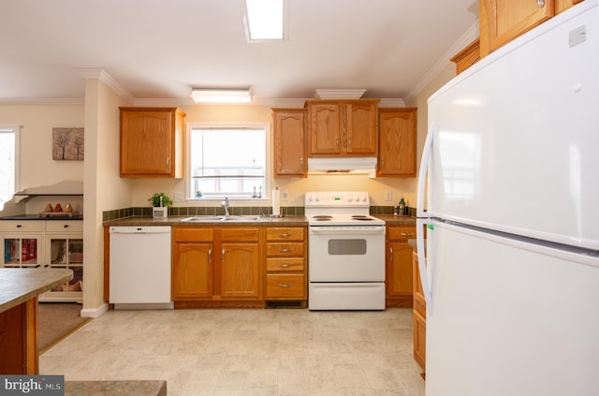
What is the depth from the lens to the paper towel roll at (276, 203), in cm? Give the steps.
Edge pixels: (275, 187), (275, 217)
Real size across the line of sight ≈ 36.2 cm
Apparent size = 217 - 187 = 30 px
Focal length ≈ 310 px
Distance from the camera = focal length × real size / apparent size = 310 × 36.2 / 30 = 374.1 cm
